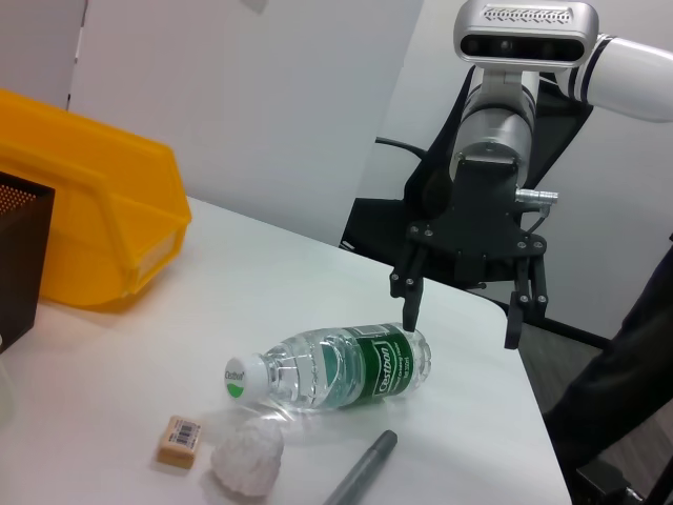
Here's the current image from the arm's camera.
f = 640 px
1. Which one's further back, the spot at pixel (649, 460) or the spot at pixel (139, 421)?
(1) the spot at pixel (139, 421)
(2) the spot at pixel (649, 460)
2
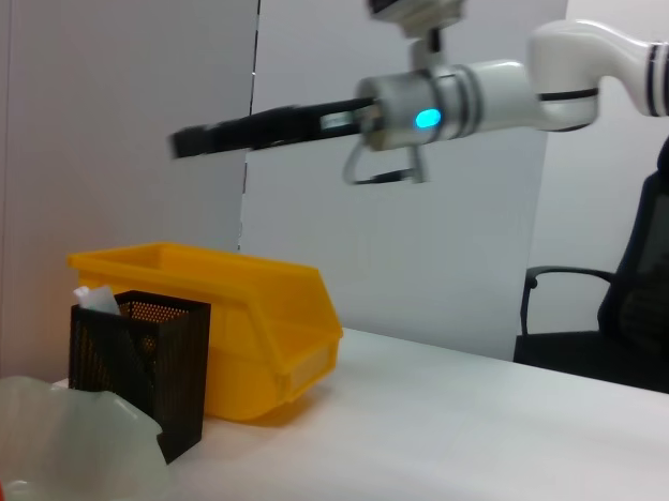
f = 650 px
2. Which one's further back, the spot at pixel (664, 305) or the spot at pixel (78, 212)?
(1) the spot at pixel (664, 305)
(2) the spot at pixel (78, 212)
1
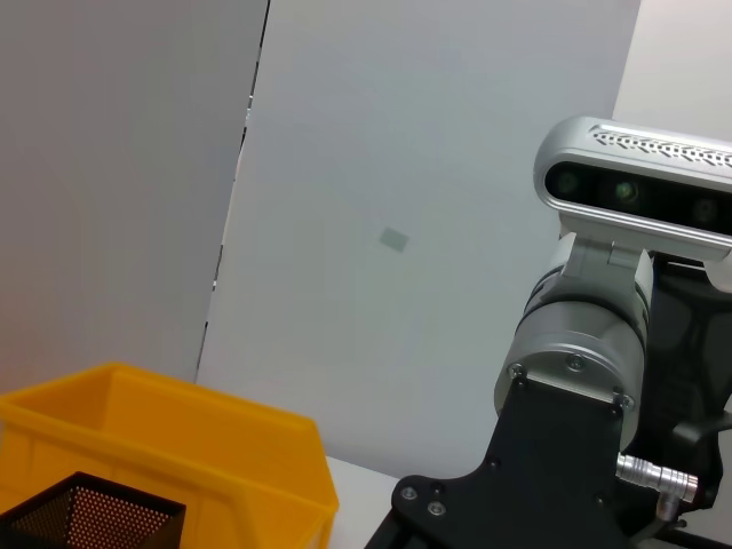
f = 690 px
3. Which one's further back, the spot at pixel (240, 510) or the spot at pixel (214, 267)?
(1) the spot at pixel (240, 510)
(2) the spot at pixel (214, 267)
2
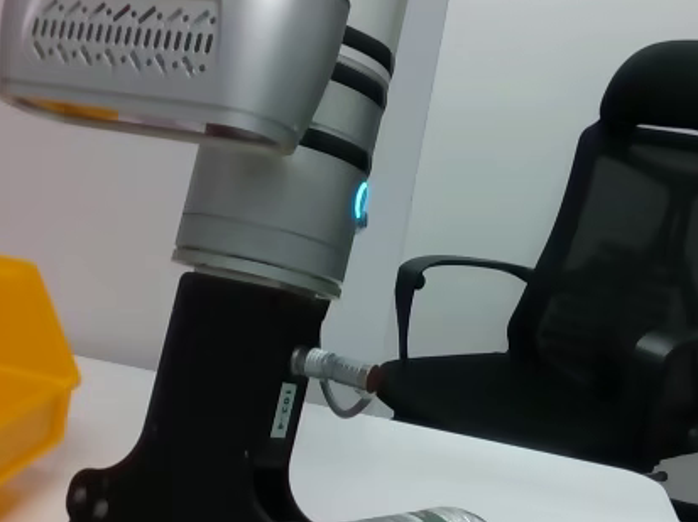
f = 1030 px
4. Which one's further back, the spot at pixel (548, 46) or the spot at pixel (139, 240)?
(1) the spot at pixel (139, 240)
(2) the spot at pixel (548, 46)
2
